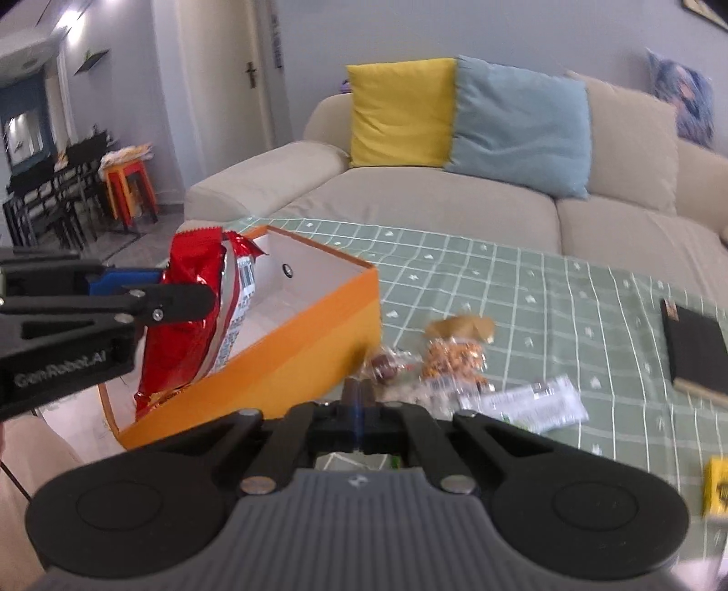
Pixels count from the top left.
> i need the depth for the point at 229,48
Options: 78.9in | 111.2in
78.9in
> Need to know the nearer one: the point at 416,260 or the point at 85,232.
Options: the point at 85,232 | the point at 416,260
the point at 416,260
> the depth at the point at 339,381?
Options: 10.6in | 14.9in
14.9in
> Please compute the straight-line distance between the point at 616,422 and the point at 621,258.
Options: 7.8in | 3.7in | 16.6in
16.6in
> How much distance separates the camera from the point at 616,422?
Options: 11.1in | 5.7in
11.1in
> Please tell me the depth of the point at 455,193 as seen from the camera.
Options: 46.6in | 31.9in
31.9in
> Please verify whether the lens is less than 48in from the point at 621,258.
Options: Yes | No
Yes
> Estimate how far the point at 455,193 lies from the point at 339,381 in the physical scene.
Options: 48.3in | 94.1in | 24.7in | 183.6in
24.7in
